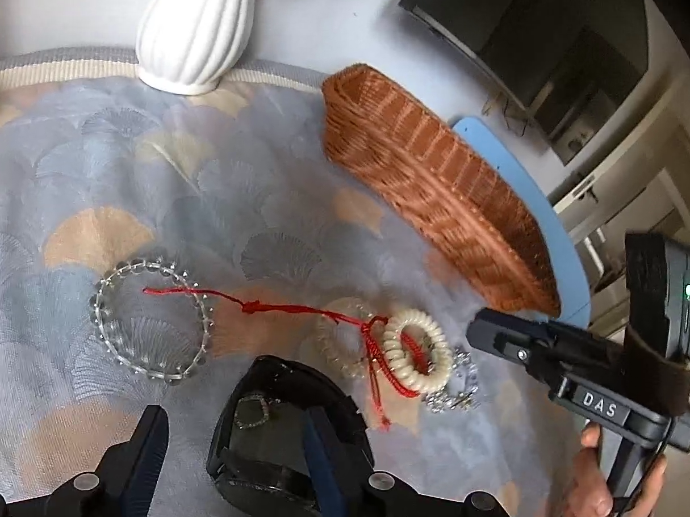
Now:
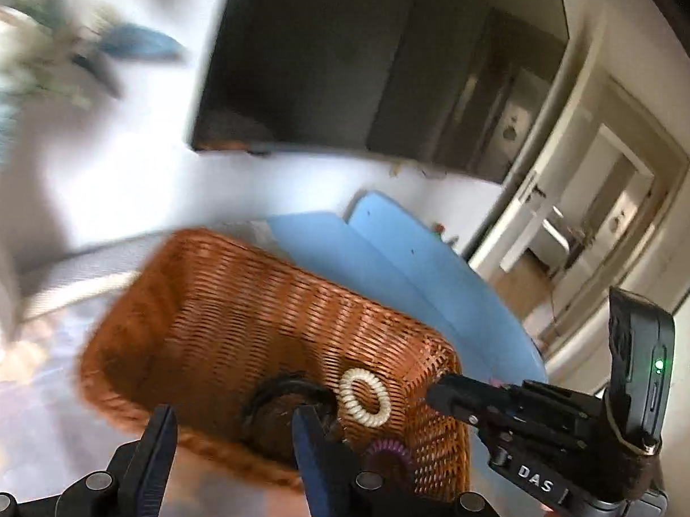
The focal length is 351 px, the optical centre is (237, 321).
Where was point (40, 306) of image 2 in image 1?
[244, 77]
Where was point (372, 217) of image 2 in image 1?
[470, 132]
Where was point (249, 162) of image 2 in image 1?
[397, 51]
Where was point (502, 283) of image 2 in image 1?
hidden
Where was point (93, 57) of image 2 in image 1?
out of view
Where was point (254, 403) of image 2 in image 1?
hidden
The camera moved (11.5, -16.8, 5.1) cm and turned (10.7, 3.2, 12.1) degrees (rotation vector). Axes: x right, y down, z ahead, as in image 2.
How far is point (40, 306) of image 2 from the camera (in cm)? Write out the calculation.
Match in image 1: (244, 77)
Lens distortion: too large to triangulate
Estimated depth ~ 27.7 cm
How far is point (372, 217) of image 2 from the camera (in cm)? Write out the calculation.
Match in image 1: (470, 132)
Lens distortion: too large to triangulate
Estimated depth ~ 50.0 cm
